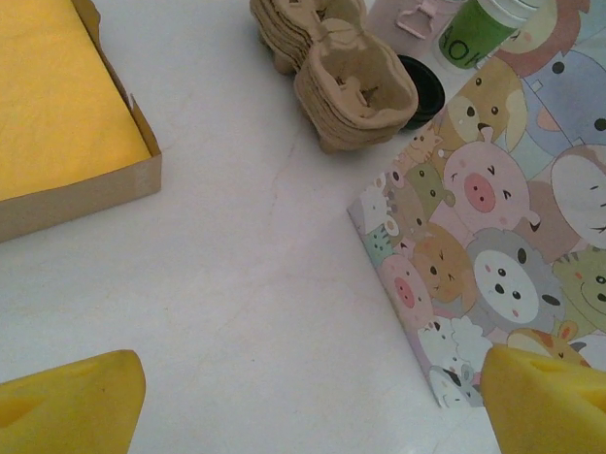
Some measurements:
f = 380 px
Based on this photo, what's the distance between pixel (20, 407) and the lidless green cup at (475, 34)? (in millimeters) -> The direct distance between pixel (20, 407) and the lidless green cup at (475, 34) works out to 588 mm.
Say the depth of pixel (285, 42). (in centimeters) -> From the lens, pixel (285, 42) is about 38 cm away.
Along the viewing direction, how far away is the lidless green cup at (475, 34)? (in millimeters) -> The lidless green cup at (475, 34) appears at a camera distance of 500 mm.
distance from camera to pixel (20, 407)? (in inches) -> Pixel (20, 407) sits 3 in from the camera.
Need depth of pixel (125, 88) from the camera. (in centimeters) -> From where the picture was taken, pixel (125, 88) is about 36 cm away.
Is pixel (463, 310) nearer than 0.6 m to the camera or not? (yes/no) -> yes
